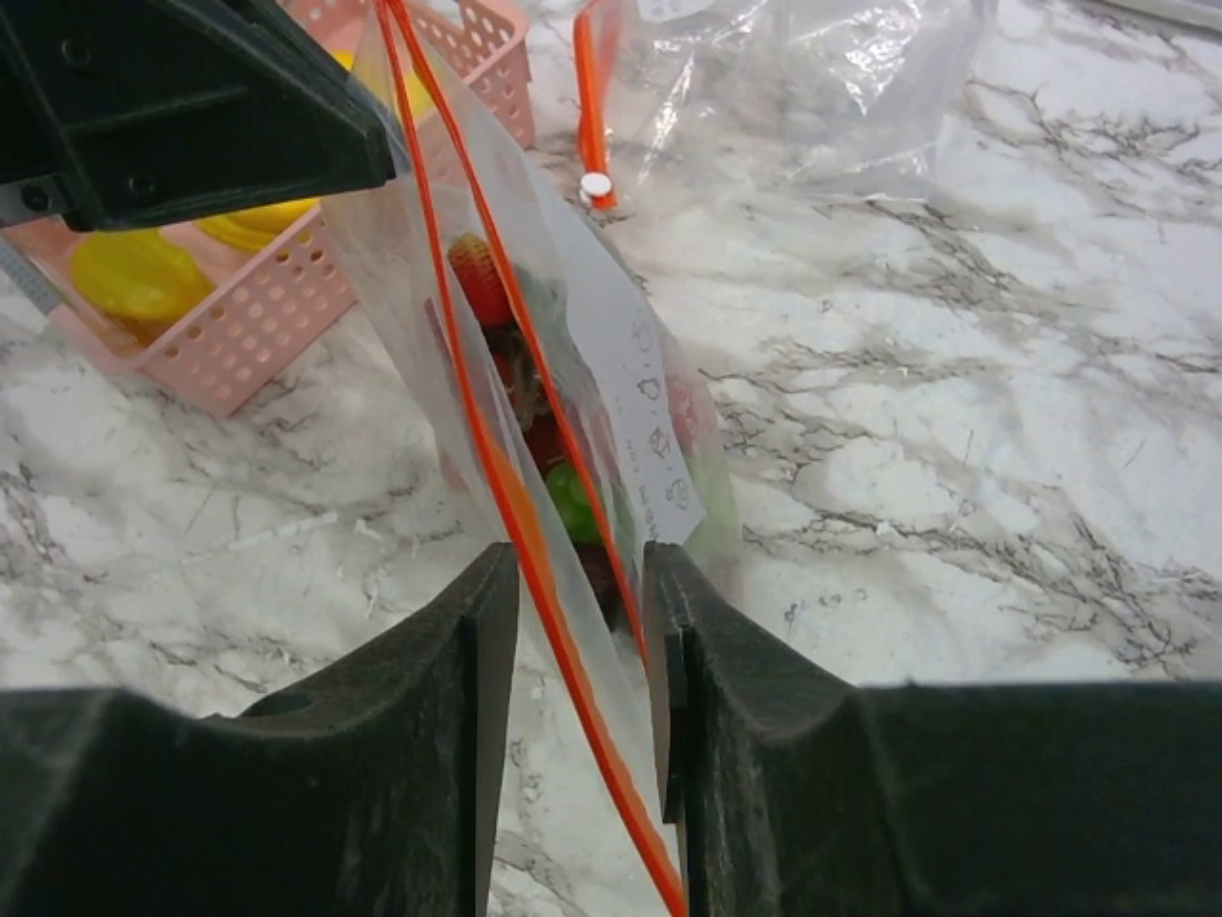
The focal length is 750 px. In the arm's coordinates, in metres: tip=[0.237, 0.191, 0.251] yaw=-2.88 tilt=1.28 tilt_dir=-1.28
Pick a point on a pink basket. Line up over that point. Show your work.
Pink basket: at (277, 297)
Where the gripper would land: (645, 688)
Error right in the image ≈ -0.190 m
Error up in the image ≈ 0.201 m
Image right, in the arm's axes = (cos(yaw), sin(yaw)) = (cos(-2.88), sin(-2.88)) = (-0.966, -0.259)
Image up, in the arm's axes = (-sin(yaw), cos(yaw)) = (0.259, -0.966)
Move = error right × image right + error up × image up = -0.190 × (-0.966, -0.259) + 0.201 × (0.259, -0.966) = (0.236, -0.145) m
New position = tip + move = (0.237, 0.191) + (0.236, -0.145) = (0.473, 0.046) m
Distance to move = √(0.236² + (-0.145)²) = 0.277 m
Lined up already (within 0.02 m)? 0.277 ≥ 0.02, so no
